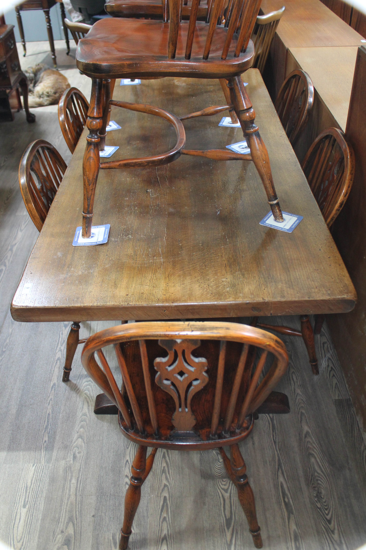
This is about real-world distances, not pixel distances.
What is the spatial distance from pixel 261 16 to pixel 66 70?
311 cm

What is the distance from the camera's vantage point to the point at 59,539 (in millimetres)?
1264

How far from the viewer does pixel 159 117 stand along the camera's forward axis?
5.96 feet

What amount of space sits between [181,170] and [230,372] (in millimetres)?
728

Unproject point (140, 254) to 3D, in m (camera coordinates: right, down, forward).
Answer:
(-0.11, -0.06, 1.14)

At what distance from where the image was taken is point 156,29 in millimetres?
1397

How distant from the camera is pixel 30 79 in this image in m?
4.12

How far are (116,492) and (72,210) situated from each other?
35.5 inches

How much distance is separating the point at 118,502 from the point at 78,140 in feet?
4.63

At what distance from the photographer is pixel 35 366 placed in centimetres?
176

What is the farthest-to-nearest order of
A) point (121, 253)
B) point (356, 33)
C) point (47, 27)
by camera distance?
point (47, 27) → point (356, 33) → point (121, 253)

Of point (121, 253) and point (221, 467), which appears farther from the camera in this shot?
point (221, 467)

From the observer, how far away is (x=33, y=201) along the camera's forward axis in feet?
4.40

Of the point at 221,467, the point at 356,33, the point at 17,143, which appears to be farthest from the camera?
the point at 17,143

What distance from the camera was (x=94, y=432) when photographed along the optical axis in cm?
152

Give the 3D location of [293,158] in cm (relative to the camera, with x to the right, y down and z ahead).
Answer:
(39, -42, 151)

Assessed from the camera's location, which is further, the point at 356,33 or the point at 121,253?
the point at 356,33

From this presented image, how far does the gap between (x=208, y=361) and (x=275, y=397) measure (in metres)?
0.45

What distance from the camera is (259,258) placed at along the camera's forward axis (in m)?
1.11

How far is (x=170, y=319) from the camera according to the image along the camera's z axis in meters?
1.25

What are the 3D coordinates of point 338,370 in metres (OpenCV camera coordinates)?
(0.61, 0.37, 1.66)

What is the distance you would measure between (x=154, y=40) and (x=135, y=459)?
1.20 meters
